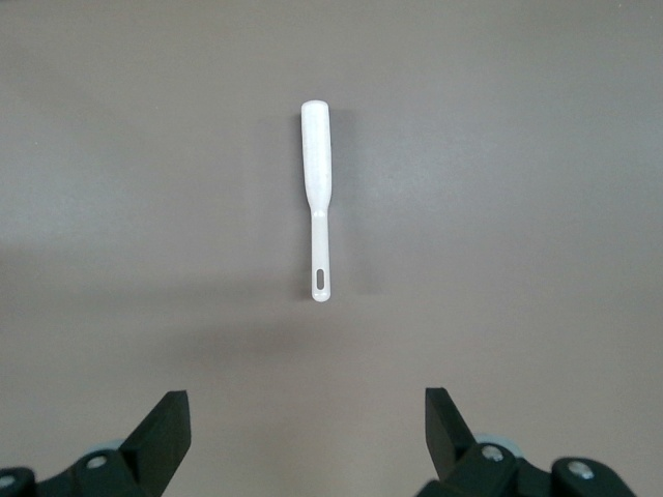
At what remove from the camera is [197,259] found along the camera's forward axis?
615mm

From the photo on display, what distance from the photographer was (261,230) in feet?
2.007

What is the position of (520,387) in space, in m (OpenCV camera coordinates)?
(0.296, 0.219, 0.632)

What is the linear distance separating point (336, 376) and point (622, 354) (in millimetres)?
453

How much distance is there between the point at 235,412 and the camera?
25.05 inches

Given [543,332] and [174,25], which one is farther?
[543,332]

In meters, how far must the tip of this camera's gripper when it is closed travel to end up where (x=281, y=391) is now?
0.503

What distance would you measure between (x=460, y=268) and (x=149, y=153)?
1.653 feet

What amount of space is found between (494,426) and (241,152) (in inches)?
23.01

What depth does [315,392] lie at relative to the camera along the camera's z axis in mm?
633

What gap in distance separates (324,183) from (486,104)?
0.899 feet

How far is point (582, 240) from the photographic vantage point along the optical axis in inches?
24.07

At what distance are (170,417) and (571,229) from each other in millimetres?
639

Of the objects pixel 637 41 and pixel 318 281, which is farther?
pixel 637 41

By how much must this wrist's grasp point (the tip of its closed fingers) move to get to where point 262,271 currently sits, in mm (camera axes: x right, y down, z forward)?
(-99, -26, 453)

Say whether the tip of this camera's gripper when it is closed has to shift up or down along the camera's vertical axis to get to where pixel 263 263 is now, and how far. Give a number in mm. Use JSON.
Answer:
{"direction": "up", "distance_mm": 39}

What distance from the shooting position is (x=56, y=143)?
60.1 cm

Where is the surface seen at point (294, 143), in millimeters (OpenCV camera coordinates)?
(-59, -160, 600)

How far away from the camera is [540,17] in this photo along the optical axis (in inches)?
22.98

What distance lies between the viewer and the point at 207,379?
2.072 feet

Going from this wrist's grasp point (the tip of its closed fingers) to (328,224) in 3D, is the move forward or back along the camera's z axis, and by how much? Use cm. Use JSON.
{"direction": "forward", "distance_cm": 44.5}

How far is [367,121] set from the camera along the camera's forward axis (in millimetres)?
597

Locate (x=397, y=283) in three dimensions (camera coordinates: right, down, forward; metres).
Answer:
(0.097, 0.051, 0.618)

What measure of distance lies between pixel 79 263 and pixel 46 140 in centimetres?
19.2
